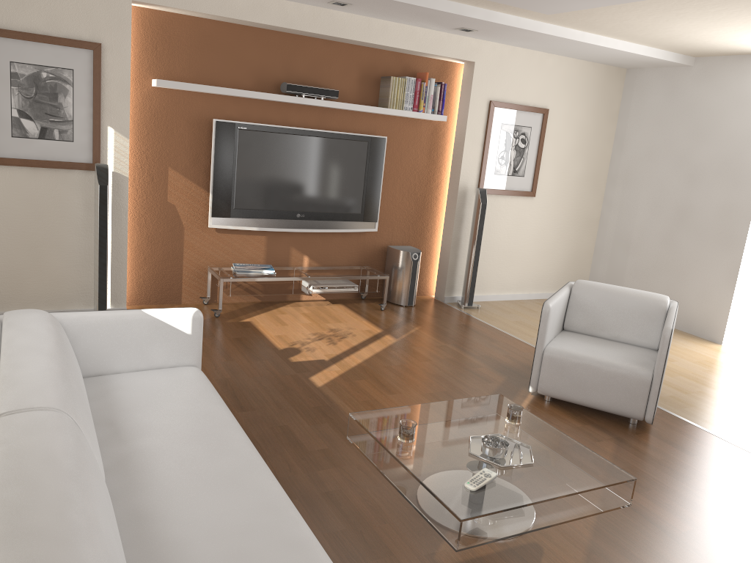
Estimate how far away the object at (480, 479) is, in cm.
253.2
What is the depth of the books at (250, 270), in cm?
549.1
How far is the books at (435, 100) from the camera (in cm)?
606.8
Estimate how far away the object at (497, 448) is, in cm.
281.7
